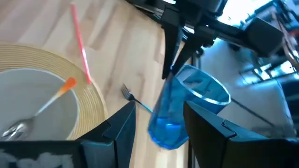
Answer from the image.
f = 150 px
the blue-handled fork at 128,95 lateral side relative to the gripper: Left.
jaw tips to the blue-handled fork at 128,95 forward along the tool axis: 0.335 metres.
